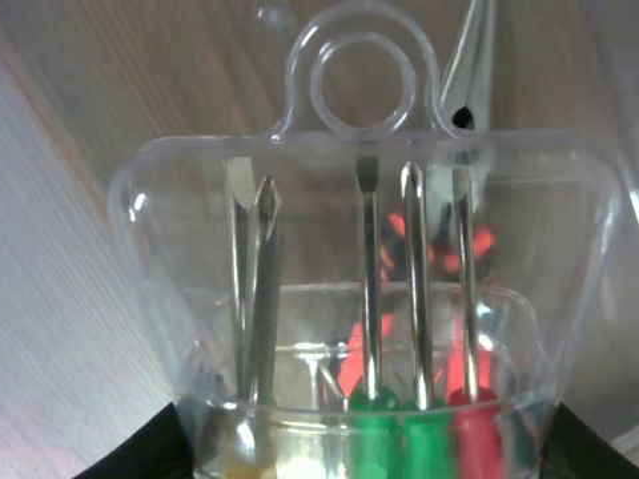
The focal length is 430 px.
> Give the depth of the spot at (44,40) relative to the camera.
14.1 cm
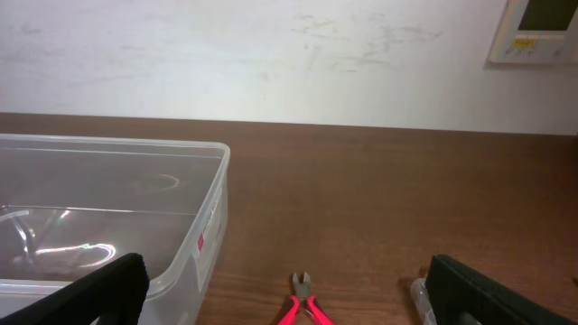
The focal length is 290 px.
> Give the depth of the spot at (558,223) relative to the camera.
36.6 cm
